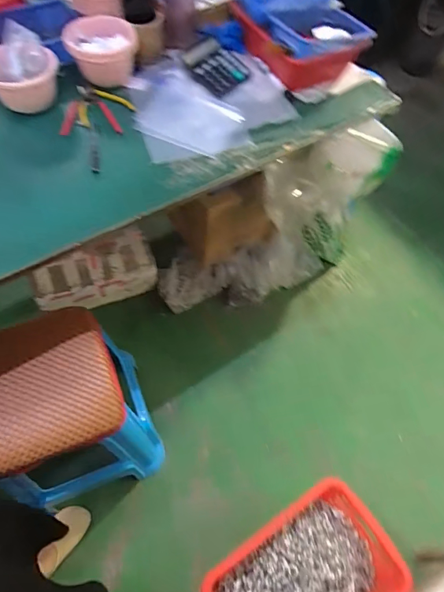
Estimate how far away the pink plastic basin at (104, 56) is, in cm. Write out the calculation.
Edges: (62, 42), (138, 42)
Actual size ≈ 15.4 cm
Size in pixels = 138 - 62 = 76 px
Focal length ≈ 410 px
Depth = focal length * actual size / size in pixels = 410 * 15.4 / 76 = 83.1 cm
